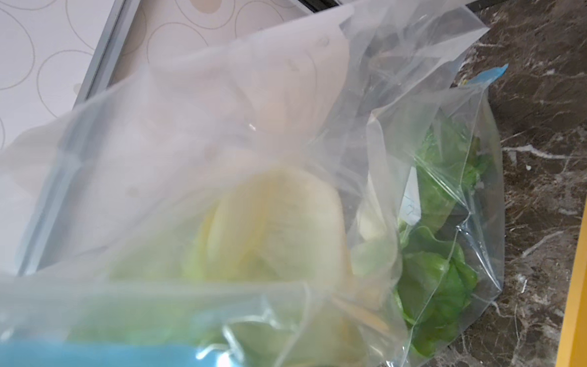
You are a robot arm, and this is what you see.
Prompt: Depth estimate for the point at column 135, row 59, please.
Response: 22.1 in

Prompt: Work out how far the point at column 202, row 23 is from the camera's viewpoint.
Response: 23.8 in

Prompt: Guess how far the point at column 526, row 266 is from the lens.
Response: 12.3 in

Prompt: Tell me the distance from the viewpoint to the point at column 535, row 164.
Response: 13.4 in

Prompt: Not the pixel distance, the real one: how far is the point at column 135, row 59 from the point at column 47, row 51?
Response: 4.4 in

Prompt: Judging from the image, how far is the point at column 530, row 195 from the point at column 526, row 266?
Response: 2.8 in

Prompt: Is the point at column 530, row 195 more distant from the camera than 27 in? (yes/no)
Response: no

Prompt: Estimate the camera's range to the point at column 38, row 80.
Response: 20.2 in

